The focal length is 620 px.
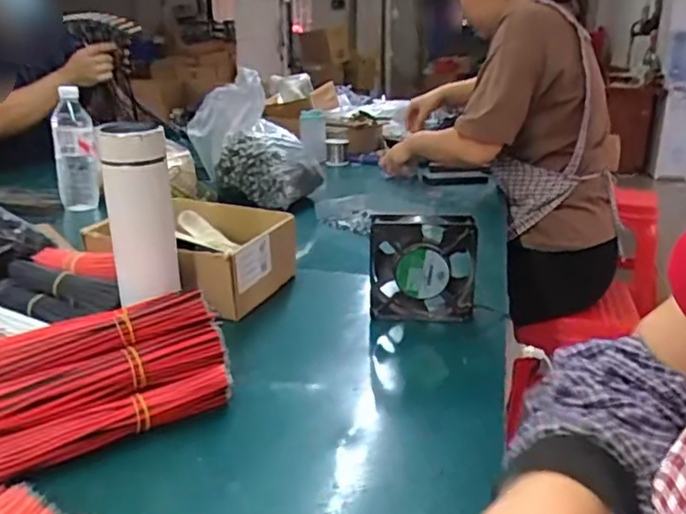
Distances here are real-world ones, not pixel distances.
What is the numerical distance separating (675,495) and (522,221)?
1.088 meters

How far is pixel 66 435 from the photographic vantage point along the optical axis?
0.489m

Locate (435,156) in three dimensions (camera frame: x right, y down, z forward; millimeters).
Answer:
(213, -230, 1410)

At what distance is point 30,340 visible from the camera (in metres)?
0.513

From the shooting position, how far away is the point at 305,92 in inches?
83.77

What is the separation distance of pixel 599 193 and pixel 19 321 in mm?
1111

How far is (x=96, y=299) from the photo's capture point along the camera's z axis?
719 millimetres

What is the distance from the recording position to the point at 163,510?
442 mm

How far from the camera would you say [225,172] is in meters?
1.298

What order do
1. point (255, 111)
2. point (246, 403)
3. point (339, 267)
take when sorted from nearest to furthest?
1. point (246, 403)
2. point (339, 267)
3. point (255, 111)

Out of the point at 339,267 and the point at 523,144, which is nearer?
the point at 339,267

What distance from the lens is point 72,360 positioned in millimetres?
515

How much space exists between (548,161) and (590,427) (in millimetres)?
1039

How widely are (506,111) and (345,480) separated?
3.106ft

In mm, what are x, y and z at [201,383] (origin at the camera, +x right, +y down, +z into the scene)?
(-124, 112, 552)

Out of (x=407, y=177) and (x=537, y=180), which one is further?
(x=407, y=177)

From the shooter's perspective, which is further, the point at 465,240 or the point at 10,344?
the point at 465,240

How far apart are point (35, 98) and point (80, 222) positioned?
784 millimetres

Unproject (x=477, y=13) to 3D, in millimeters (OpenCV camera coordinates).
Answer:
(272, -490, 1232)

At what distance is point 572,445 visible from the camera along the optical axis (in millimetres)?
334

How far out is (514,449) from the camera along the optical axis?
1.217ft

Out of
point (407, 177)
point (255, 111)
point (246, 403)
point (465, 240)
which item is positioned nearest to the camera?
point (246, 403)

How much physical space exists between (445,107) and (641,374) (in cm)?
157.3
